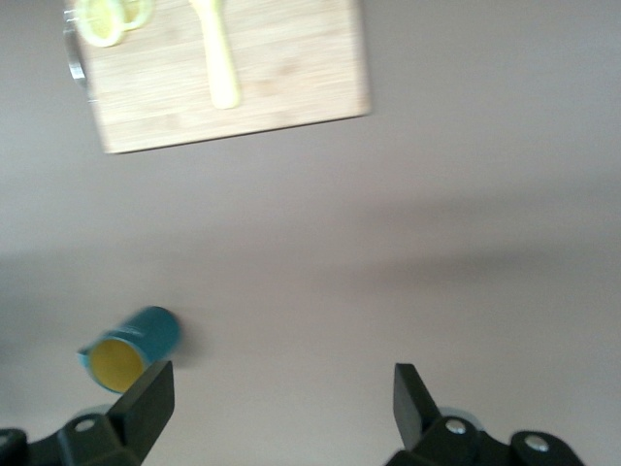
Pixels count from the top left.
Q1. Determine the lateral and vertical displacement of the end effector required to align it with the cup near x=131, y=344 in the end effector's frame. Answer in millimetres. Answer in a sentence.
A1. The in-plane displacement from the gripper axis to the cup near x=131, y=344 amounts to 209 millimeters to the left and 108 millimeters down.

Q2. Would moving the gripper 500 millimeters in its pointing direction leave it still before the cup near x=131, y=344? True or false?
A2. False

